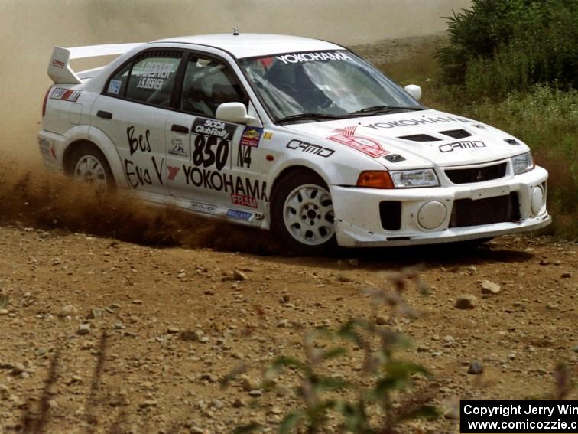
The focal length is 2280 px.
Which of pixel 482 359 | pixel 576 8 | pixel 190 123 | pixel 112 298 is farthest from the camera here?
pixel 576 8

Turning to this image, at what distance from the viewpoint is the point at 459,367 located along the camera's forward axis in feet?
37.5

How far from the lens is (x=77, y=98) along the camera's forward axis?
19662 millimetres

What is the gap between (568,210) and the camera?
1904cm

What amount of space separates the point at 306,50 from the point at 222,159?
1.55 metres

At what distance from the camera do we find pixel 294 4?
54.4m

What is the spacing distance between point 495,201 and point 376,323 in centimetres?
354

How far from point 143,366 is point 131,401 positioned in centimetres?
97

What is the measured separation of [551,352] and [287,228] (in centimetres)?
465

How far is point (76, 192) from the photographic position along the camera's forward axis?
61.7 ft

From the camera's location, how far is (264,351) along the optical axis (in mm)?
11773

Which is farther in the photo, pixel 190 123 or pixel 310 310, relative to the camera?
pixel 190 123

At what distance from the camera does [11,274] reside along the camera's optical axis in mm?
14763

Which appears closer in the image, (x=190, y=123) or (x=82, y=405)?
(x=82, y=405)

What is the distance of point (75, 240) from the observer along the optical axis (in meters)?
17.0

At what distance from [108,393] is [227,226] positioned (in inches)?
268

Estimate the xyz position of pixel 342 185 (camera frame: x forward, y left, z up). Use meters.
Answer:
(15.53, -0.37, 0.21)

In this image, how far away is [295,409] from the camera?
33.4ft

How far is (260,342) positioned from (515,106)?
47.7 feet

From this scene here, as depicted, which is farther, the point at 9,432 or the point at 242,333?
the point at 242,333

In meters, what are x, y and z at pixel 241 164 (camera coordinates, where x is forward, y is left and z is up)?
(16.95, 0.35, 0.39)

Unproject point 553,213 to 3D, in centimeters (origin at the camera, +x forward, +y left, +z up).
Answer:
(1884, -219, 3)

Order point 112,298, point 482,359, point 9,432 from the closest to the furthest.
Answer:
point 9,432, point 482,359, point 112,298
